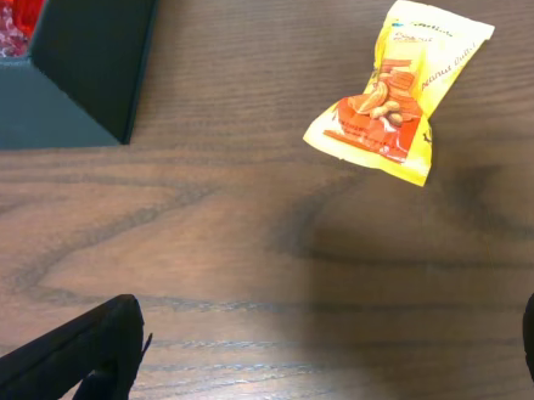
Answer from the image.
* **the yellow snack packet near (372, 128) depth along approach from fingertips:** 11.8 centimeters
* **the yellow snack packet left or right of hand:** right
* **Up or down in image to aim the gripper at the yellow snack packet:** up
